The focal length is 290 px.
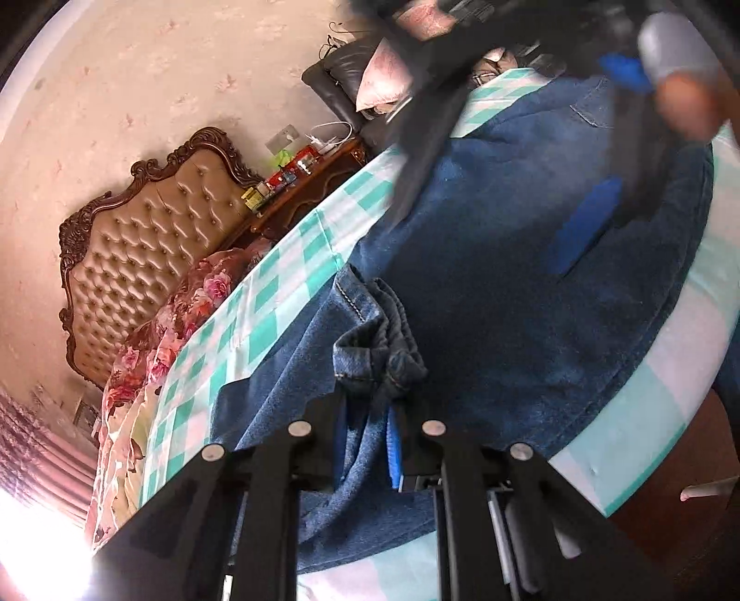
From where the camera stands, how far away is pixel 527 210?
0.175 meters

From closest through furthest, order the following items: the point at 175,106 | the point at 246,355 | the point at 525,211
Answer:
the point at 525,211 → the point at 246,355 → the point at 175,106

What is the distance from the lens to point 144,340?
1.266 metres

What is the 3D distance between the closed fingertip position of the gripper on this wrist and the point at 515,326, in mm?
82

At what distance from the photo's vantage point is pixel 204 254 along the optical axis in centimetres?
137.4

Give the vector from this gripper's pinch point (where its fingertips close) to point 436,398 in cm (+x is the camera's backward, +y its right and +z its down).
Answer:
(-1.4, 3.7, 1.5)

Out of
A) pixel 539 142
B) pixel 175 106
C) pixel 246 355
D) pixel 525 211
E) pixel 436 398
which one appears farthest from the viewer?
pixel 175 106

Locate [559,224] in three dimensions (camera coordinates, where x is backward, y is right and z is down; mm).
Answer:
(-151, 124, -52)

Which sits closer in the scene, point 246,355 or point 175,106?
point 246,355

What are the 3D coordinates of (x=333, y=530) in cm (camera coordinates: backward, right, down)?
(-12.5, -2.0, 12.8)

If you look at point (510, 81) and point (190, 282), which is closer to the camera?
point (510, 81)

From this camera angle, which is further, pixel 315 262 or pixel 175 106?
pixel 175 106

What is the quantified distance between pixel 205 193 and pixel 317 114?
2.359 feet

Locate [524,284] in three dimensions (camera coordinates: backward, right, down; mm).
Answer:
(-148, 90, -12)

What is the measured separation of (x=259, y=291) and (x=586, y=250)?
46.5 centimetres

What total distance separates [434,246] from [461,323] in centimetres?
7.6

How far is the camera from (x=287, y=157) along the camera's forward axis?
1243mm

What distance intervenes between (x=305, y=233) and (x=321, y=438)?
0.452m

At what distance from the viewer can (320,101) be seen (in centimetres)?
123.0

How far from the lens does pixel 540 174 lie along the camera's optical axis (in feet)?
0.607

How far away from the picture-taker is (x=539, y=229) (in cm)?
15.9

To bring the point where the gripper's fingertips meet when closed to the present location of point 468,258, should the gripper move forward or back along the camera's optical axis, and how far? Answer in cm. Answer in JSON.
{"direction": "forward", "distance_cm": 5.5}

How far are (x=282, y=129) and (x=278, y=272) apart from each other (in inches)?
48.27

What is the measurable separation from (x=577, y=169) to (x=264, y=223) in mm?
1102

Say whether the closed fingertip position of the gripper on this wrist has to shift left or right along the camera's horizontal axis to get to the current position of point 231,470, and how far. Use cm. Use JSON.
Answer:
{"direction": "left", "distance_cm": 3.9}

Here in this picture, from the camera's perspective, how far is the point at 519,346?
0.432 feet

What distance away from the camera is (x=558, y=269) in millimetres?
138
